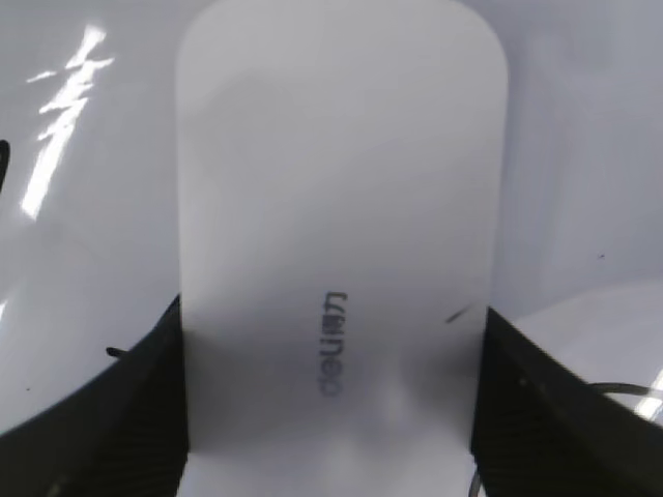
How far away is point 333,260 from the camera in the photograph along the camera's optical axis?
95mm

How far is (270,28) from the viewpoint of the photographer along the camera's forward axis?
0.302 ft

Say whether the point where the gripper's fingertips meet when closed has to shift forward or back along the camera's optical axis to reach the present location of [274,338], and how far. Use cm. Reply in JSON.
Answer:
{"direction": "back", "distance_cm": 2.2}

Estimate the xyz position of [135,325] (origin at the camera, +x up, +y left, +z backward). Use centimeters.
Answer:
(-2.8, 5.8, -15.0)

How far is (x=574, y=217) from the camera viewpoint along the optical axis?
12.8 centimetres

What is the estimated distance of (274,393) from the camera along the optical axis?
0.103 metres

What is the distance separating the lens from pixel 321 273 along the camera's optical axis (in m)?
0.096

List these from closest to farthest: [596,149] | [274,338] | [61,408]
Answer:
[61,408]
[274,338]
[596,149]

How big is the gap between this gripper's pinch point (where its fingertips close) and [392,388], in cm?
2.4

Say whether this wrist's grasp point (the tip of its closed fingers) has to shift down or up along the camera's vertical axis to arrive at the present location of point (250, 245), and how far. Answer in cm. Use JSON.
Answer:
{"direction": "up", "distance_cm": 2.2}

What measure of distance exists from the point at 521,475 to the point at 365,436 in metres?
0.032

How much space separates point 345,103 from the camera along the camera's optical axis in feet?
0.302

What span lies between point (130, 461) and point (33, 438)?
14 mm

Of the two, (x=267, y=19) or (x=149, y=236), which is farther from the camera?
(x=149, y=236)

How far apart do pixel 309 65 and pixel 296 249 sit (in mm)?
33

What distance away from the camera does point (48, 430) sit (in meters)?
0.071

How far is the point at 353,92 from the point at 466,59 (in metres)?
0.021

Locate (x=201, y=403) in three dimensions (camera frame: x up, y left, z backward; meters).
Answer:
(-0.036, 0.027, -0.105)

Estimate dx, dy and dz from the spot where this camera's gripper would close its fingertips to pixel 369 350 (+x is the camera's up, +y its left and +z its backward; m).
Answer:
(0.002, -0.008, 0.022)

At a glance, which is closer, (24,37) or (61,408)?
(61,408)

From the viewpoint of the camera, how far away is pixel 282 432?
4.15 inches

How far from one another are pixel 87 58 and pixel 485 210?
0.108 m

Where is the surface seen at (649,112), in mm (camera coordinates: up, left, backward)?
(28, -74, -121)

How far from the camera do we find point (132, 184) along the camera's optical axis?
0.140 metres

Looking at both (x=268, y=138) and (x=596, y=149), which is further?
(x=596, y=149)

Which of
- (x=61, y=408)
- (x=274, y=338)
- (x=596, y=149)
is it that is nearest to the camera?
(x=61, y=408)
